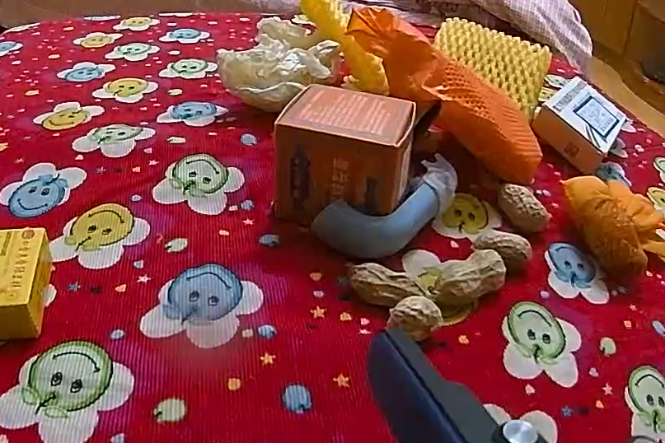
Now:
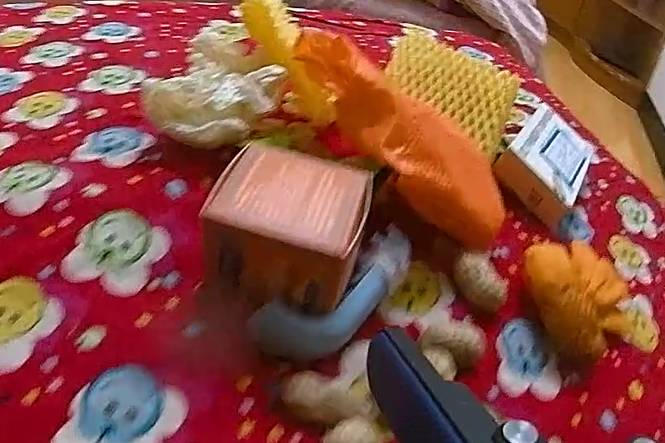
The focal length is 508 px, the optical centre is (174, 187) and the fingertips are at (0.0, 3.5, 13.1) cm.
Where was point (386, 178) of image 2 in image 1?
[430, 117]
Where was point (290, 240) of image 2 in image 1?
[347, 135]
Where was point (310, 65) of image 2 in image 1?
[360, 35]
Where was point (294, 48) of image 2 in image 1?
[347, 26]
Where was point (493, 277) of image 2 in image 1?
[535, 201]
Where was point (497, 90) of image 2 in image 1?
[530, 61]
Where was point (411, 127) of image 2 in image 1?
[449, 70]
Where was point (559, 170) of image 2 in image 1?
[593, 125]
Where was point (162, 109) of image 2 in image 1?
[234, 78]
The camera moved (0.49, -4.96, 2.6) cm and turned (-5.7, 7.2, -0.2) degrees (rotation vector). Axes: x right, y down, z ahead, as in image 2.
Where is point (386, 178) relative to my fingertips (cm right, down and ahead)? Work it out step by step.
Match in image 1: (430, 117)
Lens distortion: significant, but it mostly cancels in the depth
With the camera's turn undone = (430, 117) rotated by (5.7, -7.2, 0.2) degrees = (358, 70)
Parallax in y = 70 − 178 = -108 px
Pixels from centre = 70 − 187 = -117 px
Depth = (focal length × move down − pixels from centre × move ahead) / parallax = (508 × (-4.96) − (-117) × 2.6) / (-108) = (-2519.68 − (-304.2)) / (-108) = -2215.48 / (-108) = 20.5 cm
Right of the camera ≈ 9.1 cm
Down from the camera ≈ -0.4 cm
From the fingertips = (right, down, depth) − fingertips = (9.1, -0.4, 20.5) − (0.0, 3.5, 13.1) = (9.1, -3.9, 7.4) cm
Would the fingertips close on that exact spot? no
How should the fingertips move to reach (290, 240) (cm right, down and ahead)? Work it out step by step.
Match in image 1: (347, 135)
Lens distortion: small
With the camera's turn undone = (347, 135) rotated by (5.7, -7.2, 0.2) degrees = (281, 86)
Parallax in y = 86 − 240 = -154 px
Pixels from centre = 86 − 187 = -101 px
Depth = (focal length × move down − pixels from centre × move ahead) / parallax = (508 × (-4.96) − (-101) × 2.6) / (-154) = (-2519.68 − (-262.6)) / (-154) = -2257.08 / (-154) = 14.7 cm
Right of the camera = (x − centre x) × depth / focal length = (290 − 174) × 14.7 / 508 = 3.4 cm
Down from the camera = (y − centre y) × depth / focal length = (240 − 187) × 14.7 / 508 = 1.5 cm
From the fingertips = (right, down, depth) − fingertips = (3.4, 1.5, 14.7) − (0.0, 3.5, 13.1) = (3.4, -2.0, 1.6) cm
Would the fingertips close on that exact spot? no
